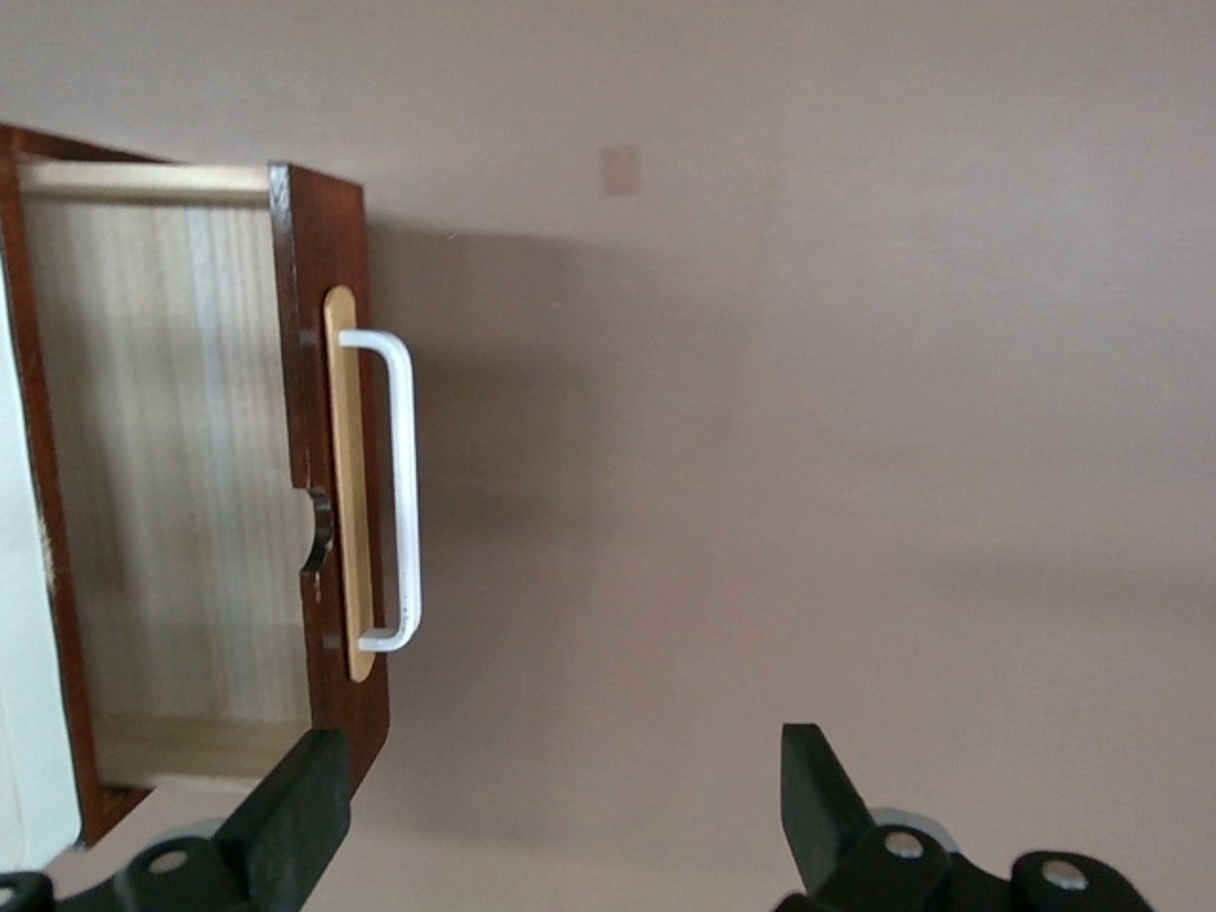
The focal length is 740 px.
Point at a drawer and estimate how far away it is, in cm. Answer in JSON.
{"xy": [200, 417], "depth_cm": 39.3}
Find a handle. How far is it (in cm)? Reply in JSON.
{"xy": [373, 341], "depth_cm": 35.2}
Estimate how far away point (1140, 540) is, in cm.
49.8
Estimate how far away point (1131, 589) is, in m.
0.51
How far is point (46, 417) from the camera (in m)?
0.33
